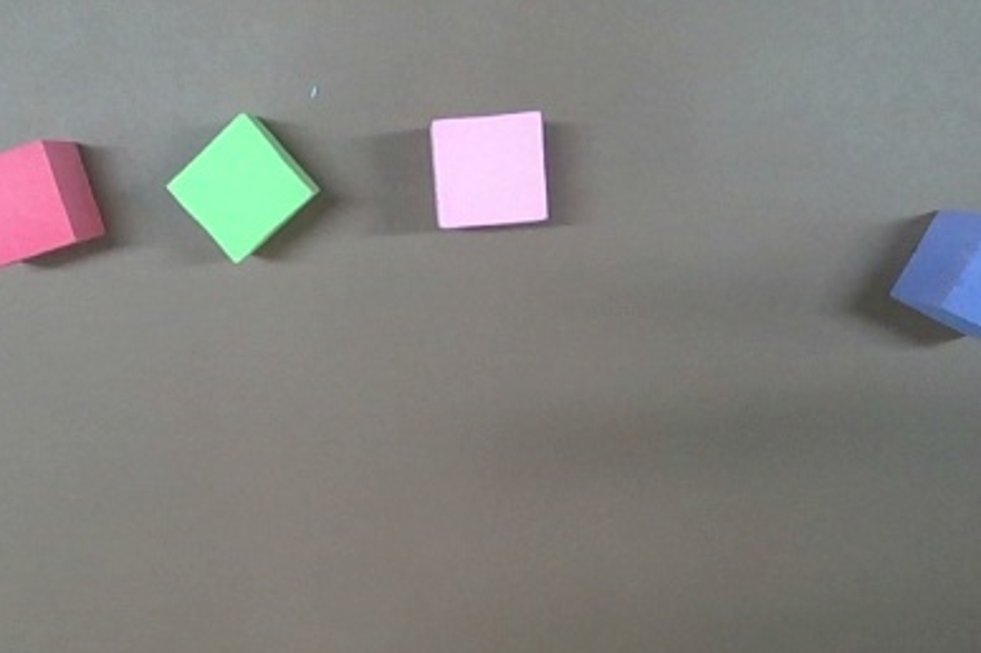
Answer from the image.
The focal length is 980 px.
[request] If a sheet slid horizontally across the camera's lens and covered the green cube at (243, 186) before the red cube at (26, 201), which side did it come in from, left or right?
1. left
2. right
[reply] 2
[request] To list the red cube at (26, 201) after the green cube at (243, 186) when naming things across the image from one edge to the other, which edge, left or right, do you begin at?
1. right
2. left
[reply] 1
